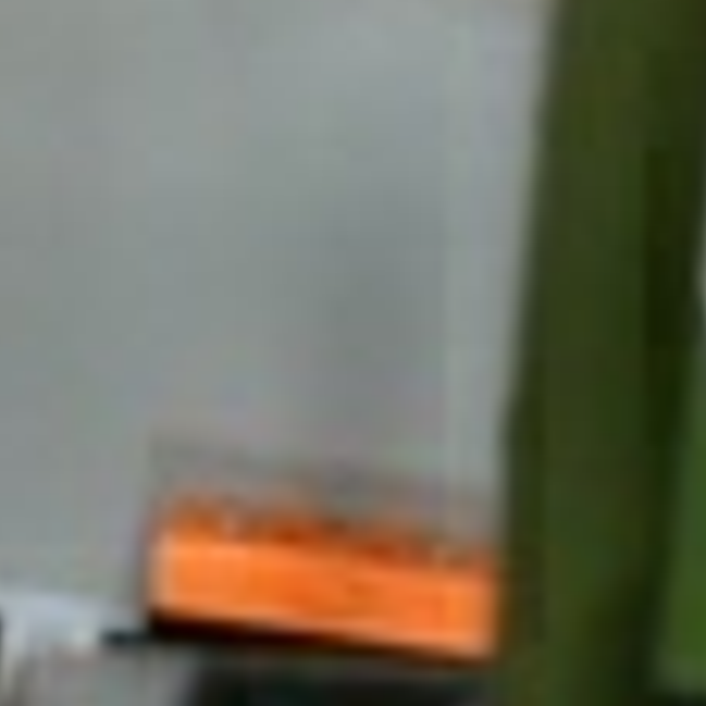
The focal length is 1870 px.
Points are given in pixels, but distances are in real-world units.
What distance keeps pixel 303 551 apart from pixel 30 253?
0.063 m

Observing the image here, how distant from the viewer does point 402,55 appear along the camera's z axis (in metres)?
0.293

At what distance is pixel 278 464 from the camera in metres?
0.313

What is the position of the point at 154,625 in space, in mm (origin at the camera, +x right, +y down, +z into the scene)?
(-33, 46, 315)

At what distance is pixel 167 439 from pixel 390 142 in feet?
0.201

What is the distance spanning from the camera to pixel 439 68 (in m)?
0.293

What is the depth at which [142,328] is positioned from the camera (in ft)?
1.004

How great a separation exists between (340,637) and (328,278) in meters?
0.060

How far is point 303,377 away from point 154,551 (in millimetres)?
40

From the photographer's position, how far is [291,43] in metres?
0.292

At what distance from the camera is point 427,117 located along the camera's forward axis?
29.5 cm

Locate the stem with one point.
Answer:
(613, 377)

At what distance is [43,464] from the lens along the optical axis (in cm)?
31.3

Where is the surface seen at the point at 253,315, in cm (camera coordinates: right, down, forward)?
(-1.6, -0.6, 30.5)

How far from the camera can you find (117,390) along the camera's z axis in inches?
12.17
